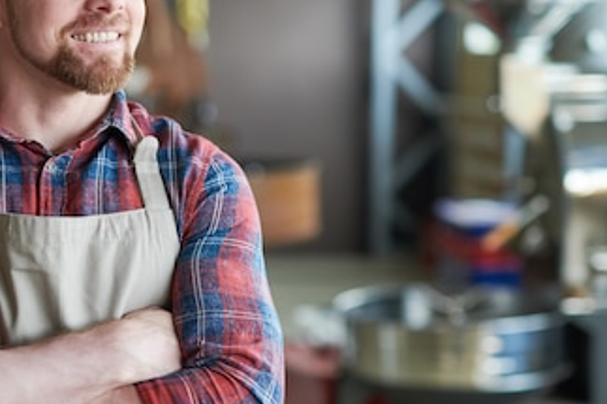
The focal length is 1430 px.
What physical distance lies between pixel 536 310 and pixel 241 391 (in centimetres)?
294

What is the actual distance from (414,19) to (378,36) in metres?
0.31

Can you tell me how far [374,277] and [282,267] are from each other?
0.73 meters

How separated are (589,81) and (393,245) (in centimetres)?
588

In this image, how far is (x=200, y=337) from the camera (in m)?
1.61

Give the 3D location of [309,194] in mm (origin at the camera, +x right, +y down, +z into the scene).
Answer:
(24, -33, 6271)

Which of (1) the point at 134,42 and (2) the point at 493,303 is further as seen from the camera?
(2) the point at 493,303

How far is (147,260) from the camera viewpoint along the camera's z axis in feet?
5.35

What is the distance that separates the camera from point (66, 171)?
165 centimetres

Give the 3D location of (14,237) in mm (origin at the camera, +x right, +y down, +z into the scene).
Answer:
(-327, 40, 1603)

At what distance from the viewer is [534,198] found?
4.50 m

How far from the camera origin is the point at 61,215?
5.39 ft

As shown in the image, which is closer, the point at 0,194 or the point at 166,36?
the point at 0,194

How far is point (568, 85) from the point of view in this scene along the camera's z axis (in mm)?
4425

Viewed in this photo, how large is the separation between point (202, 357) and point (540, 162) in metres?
2.94

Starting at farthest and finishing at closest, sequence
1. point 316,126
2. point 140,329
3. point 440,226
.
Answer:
point 316,126 → point 440,226 → point 140,329

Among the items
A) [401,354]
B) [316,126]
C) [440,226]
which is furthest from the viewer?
[316,126]

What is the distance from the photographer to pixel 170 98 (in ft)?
22.5

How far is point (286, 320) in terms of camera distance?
7.57 m

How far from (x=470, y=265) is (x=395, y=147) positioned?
96.7 inches

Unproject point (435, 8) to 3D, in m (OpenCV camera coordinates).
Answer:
(0.92, -1.36, 10.22)

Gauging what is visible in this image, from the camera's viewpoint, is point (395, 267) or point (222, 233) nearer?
point (222, 233)

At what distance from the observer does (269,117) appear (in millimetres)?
10130
